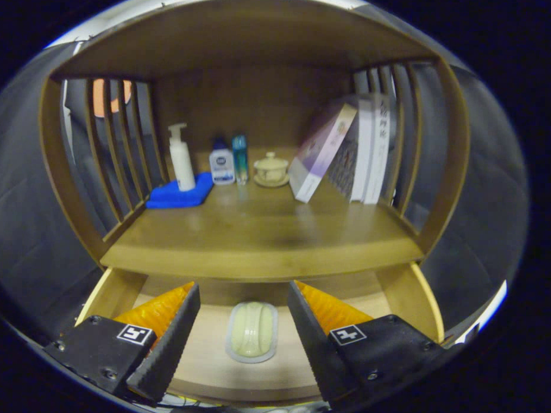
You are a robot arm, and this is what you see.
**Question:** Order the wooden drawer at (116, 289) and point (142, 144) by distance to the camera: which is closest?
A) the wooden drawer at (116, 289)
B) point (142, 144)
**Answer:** A)

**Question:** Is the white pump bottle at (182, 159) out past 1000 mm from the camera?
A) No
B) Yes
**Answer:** A)

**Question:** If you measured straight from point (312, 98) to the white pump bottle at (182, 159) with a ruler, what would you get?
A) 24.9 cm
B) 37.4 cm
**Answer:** B)

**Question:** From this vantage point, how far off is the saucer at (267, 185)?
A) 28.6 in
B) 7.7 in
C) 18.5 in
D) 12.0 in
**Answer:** C)

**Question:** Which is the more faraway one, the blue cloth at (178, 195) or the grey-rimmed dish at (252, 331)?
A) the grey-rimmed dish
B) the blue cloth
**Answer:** B)

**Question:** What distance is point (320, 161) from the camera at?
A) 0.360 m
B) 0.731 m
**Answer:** A)

